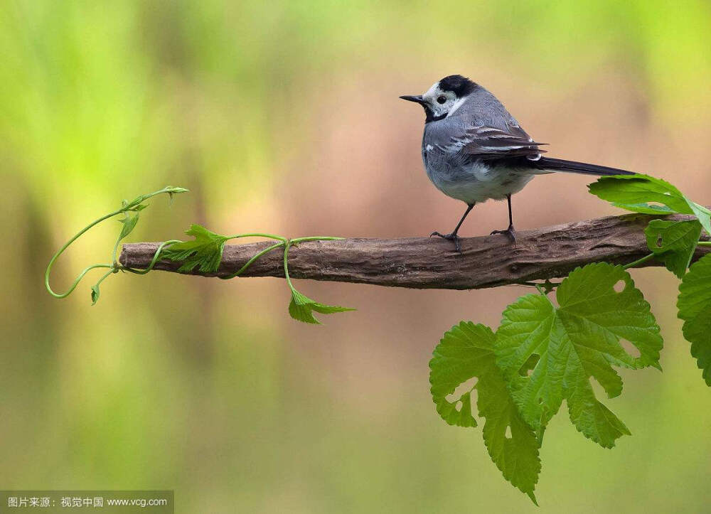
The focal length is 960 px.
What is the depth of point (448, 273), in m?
0.774
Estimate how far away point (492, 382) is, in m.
0.667
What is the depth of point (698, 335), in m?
0.633
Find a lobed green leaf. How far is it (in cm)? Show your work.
Location: (490, 402)
Opposite edges: (445, 333), (535, 502)
Size in pixels = √((535 − 445)² + (502 − 333)²) = 191 px
Actual size ≈ 13.2 cm
Distance = focal length × actual size / size in pixels = 960 × 13.2 / 191 = 66.3 cm
